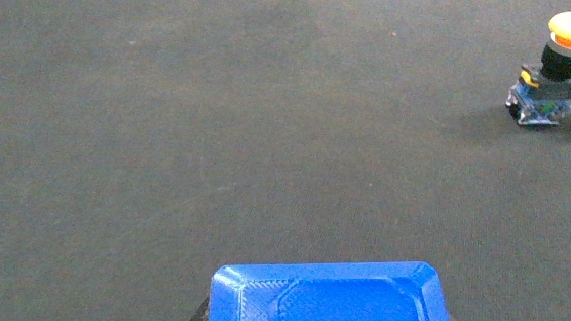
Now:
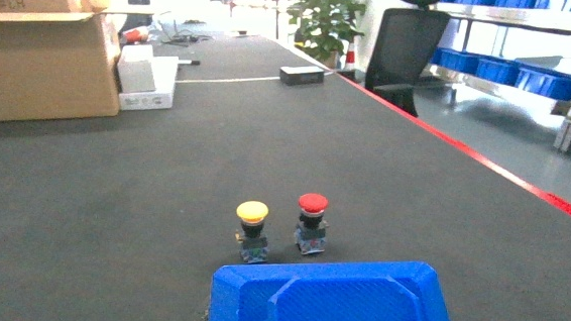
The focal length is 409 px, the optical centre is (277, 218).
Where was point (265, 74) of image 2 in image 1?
out of view
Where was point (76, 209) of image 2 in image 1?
[241, 17]
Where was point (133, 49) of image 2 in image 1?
out of view
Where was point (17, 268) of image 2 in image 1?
[177, 85]
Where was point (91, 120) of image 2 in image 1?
out of view
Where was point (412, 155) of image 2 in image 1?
out of view
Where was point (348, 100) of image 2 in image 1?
out of view
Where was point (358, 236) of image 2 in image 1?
out of view
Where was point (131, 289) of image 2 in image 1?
[345, 137]
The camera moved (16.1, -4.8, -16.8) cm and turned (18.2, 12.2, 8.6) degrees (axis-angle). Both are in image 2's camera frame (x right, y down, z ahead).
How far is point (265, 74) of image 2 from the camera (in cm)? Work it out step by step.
Match in image 1: out of view, so can't triangulate
Depth by eye ≈ 153.2 cm
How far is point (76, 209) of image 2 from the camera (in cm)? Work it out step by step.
Match in image 1: (241, 17)
Lens distortion: small
Without the rotation = (241, 17) rotated by (-18.2, -12.2, -8.6) degrees = (138, 169)
Shift in x = 138 - 76 = 62 px
Pixels from centre = 138 - 277 = -139 px
Depth = (focal length * move right - pixels from centre * move ahead) / shift = (409 * 16.1 - (-139) * (-16.8)) / 62 = (6584.9 - 2335.2) / 62 = 4249.7 / 62 = 68.5 cm
